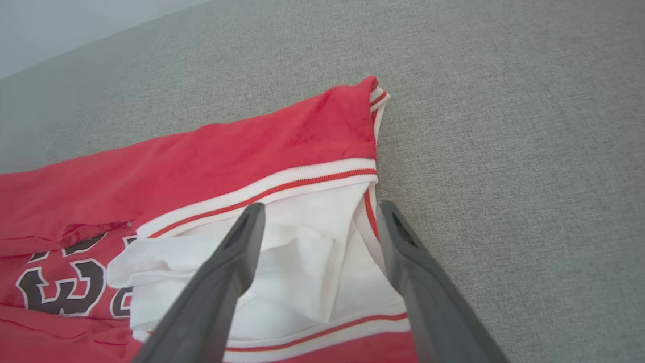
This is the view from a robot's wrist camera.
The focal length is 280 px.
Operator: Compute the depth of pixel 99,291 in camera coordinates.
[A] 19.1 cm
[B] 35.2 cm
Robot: [A] 19.1 cm
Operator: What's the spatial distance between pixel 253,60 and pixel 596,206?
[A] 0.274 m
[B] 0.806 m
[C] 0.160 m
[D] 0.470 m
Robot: [A] 0.274 m
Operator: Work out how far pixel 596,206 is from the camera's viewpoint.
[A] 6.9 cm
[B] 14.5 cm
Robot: [B] 14.5 cm
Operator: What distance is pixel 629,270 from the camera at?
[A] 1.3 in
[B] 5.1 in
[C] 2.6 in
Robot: [B] 5.1 in
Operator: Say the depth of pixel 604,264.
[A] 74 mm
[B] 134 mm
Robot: [B] 134 mm
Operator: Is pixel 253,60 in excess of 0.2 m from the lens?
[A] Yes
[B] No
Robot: [A] Yes
